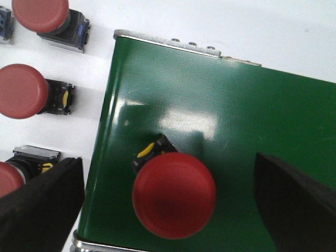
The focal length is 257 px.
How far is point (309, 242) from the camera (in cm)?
7.5
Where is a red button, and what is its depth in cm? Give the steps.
Pixel: (174, 195)
Edges: (145, 227), (194, 157)
Size in the image = √((194 − 145)² + (227 − 157)²) = 85 px
True size ≈ 3.9 cm
Distance = focal length × true size / size in the image = 257 × 3.9 / 85 = 11.8 cm
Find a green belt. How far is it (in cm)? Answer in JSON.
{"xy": [252, 121], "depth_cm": 19.6}
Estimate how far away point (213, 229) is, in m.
0.193
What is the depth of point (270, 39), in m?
0.269
